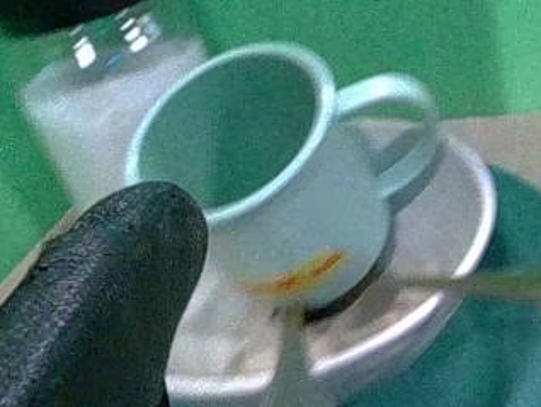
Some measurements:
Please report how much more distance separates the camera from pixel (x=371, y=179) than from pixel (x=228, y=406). 4.9 centimeters
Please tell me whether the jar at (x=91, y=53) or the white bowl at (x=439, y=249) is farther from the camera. the jar
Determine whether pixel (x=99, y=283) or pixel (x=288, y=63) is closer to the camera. pixel (x=99, y=283)
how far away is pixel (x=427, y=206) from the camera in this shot 26.2 centimeters
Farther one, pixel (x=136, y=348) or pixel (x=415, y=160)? pixel (x=415, y=160)
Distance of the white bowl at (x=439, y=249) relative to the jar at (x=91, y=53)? 21.0 centimeters
